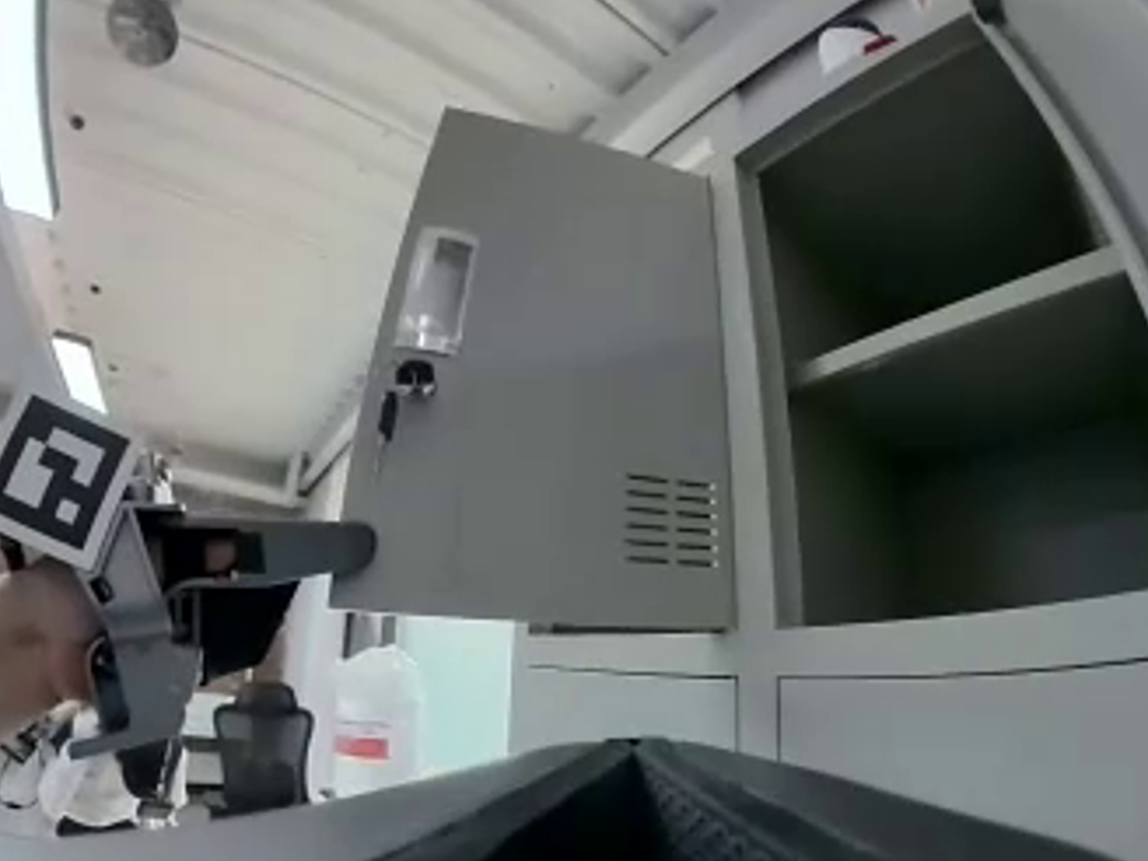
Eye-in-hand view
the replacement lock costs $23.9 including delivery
Q1. Depth estimate for the door located at (565, 411), please. Roughly is fine.
A1. ~34 cm

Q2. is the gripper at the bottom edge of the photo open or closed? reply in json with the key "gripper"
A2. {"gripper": "closed"}

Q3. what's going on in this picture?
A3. a grey metal cabinet with a shelf inside is seen from a gripper's camera, with a hand holding another device with a black and white square marker on the left and an office chair in the background.

Q4. Judging by the image, how wide do you think the door located at (565, 411) is? Roughly is fine.
A4. ~25 cm

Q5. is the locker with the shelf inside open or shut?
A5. it's open.

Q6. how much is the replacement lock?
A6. the replacement lock is $23.9.

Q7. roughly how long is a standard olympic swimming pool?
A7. it's 50 metres long.

